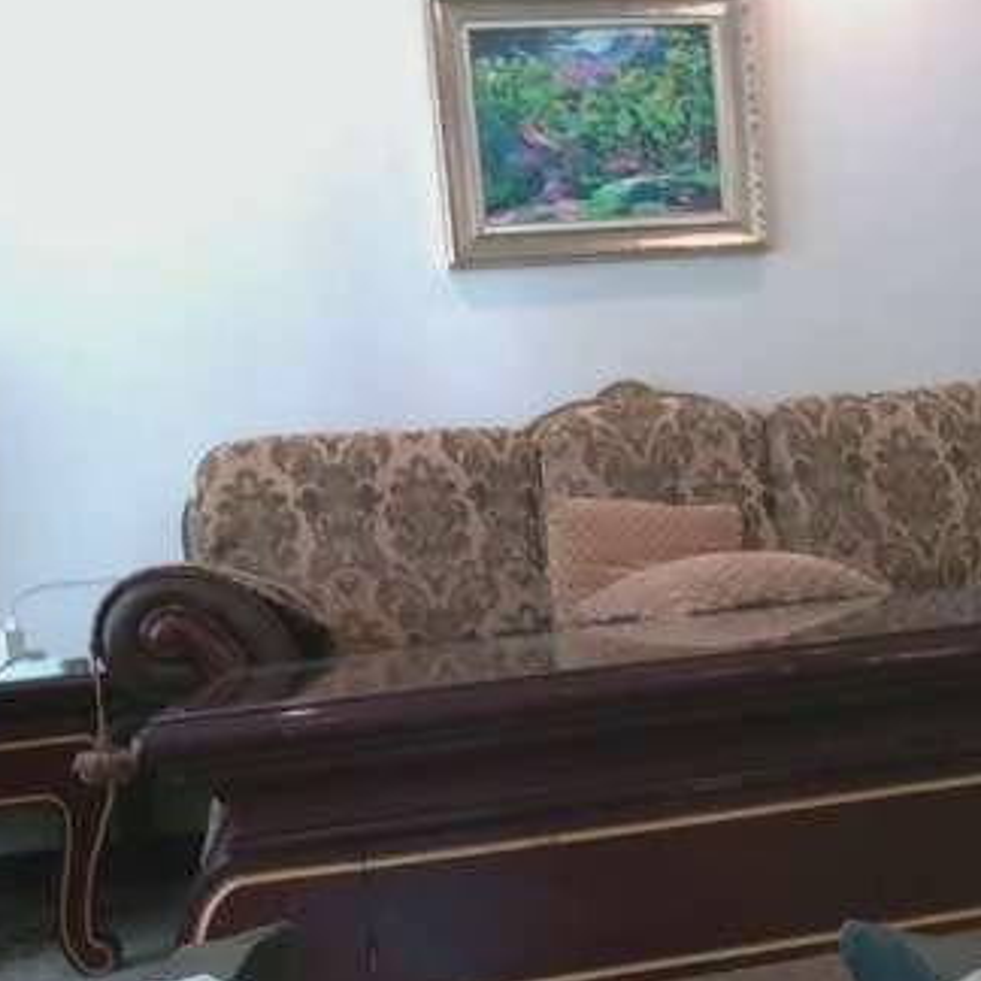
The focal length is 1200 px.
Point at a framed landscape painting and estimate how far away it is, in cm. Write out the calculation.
Position in the image: (591, 119)
Opposite edges: (437, 128), (758, 109)
Span in pixels = √((758 - 437)² + (128 - 109)²) = 322 px
Physical span ≈ 80.2 cm
Distance = focal length · physical span / span in pixels = 1200 · 80.2 / 322 = 298.9 cm
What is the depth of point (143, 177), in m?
2.75
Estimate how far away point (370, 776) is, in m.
0.73
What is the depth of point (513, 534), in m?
2.58
